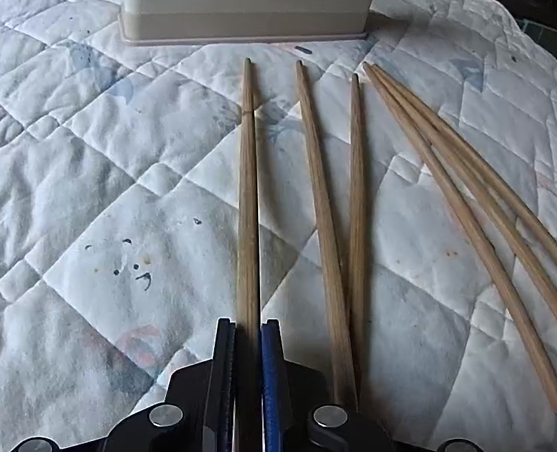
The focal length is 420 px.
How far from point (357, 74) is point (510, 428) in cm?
23.0

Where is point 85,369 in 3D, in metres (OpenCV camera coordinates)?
(-0.063, 0.048, 0.125)

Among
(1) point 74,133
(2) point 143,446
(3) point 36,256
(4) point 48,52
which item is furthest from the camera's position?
(4) point 48,52

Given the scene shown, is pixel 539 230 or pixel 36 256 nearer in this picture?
pixel 36 256

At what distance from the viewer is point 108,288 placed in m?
0.14

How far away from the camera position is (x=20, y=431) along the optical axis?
106 millimetres

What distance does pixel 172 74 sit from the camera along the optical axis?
23.7 cm

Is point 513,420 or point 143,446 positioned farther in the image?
point 513,420

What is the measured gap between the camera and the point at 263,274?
0.16 m

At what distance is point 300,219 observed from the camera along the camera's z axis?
18.2 cm

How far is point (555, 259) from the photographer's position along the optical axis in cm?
19.6

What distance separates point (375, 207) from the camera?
0.20 meters

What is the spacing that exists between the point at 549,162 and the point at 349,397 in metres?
0.24

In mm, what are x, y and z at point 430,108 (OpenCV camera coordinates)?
(103, -79, 266)

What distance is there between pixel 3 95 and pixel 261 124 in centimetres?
15.7

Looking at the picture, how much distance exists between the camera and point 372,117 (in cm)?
24.1

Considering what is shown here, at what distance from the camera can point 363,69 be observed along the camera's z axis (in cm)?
27.8

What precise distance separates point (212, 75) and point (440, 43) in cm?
23.4

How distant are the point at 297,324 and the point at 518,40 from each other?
0.47 m

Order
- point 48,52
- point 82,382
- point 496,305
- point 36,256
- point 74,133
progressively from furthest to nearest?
point 48,52, point 74,133, point 496,305, point 36,256, point 82,382

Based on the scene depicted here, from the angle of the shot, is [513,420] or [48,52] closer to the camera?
[513,420]

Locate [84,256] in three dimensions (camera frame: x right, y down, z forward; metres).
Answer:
(-0.075, 0.012, 0.151)

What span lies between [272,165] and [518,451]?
167 mm
